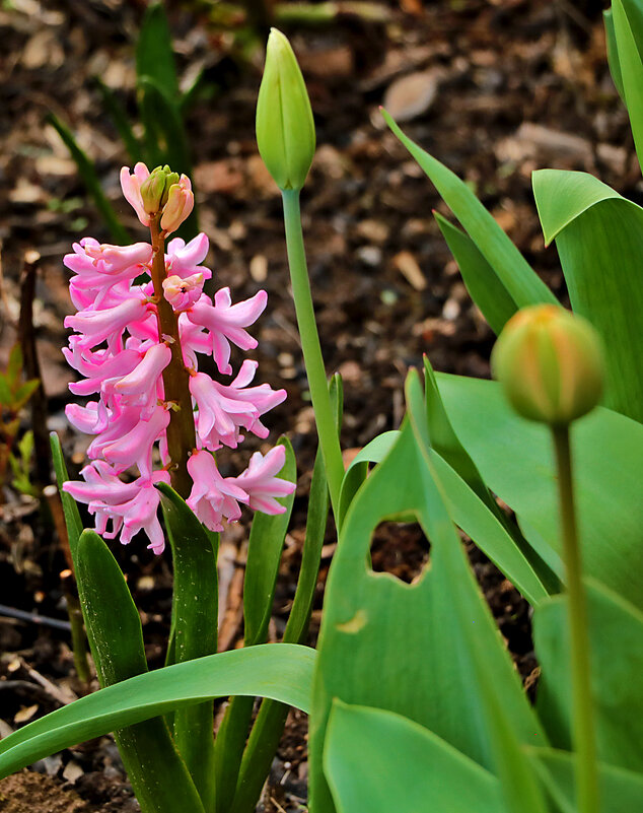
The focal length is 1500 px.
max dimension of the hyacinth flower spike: 204 mm.
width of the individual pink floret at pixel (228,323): 26 mm.
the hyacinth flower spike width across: 67 mm.
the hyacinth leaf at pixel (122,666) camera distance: 472 mm.
